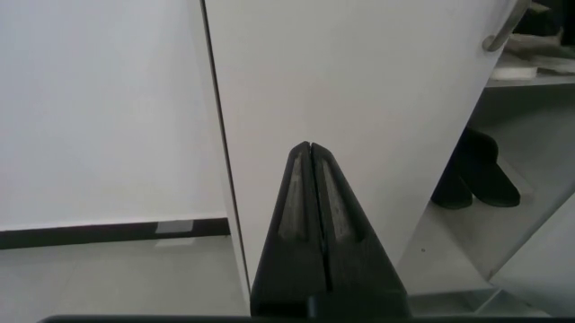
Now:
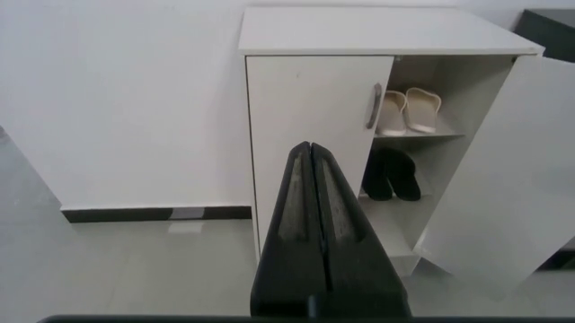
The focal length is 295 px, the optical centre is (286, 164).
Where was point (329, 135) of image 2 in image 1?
[397, 86]
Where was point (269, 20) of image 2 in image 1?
out of view
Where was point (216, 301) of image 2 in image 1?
out of view
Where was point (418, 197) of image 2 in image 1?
[516, 200]
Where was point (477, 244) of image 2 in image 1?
out of view
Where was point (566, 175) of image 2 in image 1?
out of view
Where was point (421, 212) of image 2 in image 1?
[509, 223]
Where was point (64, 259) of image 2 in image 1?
out of view
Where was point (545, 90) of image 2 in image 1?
out of view
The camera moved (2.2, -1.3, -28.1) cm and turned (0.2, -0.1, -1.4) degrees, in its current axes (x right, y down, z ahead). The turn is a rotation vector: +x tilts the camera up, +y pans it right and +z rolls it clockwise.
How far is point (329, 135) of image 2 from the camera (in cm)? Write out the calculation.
Match in image 1: (397, 86)
Lens distortion: small
Corrected for the turn = (397, 86) rotated by (-0.2, 0.1, 1.4) degrees = (399, 90)
Shift in x = 399 - 329 = 70 px
Pixels from centre = 399 - 286 = 113 px
Depth = (focal length × move right - pixels from centre × move ahead) / shift = (295 × 2.2 - 113 × (-28.1)) / 70 = (649 - (-3175.3)) / 70 = 3824.3 / 70 = 54.6 cm
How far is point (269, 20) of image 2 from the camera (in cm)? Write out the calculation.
Match in image 1: out of view, so can't triangulate
Depth by eye ≈ 53.9 cm
